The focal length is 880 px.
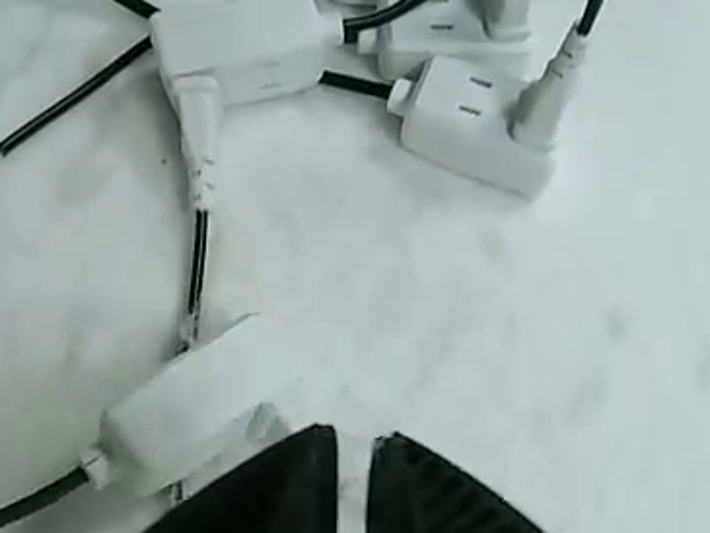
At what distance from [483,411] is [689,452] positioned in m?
0.058

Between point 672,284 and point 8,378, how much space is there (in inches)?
7.54

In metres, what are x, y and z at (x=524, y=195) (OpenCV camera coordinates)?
(0.053, -0.022, 0.276)

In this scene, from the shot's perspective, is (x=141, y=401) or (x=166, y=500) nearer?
(x=141, y=401)

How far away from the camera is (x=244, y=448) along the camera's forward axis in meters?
0.228

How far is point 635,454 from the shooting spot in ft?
0.786

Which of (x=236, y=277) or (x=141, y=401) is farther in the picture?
(x=236, y=277)

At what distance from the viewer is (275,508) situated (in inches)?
4.48

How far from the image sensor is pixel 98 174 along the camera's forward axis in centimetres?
26.6

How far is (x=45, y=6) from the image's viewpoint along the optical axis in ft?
0.964

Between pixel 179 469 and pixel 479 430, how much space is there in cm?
8.4

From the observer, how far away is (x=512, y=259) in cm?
26.5

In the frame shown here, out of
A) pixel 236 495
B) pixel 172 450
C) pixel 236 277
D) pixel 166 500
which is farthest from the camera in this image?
pixel 236 277

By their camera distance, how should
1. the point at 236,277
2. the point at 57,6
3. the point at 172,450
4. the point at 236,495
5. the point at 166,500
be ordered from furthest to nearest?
the point at 57,6
the point at 236,277
the point at 166,500
the point at 172,450
the point at 236,495

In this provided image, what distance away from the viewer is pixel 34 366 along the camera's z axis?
0.237 m

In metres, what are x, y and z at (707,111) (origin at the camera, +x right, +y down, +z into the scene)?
(0.117, -0.051, 0.298)

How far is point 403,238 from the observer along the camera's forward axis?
0.265 metres

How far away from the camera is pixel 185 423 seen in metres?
0.199

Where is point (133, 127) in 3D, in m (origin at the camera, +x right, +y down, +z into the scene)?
(-0.068, -0.042, 0.275)

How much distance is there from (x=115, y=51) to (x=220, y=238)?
75 millimetres

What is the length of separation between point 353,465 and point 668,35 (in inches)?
7.46

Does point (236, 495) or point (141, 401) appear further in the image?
point (141, 401)

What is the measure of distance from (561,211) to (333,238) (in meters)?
0.072
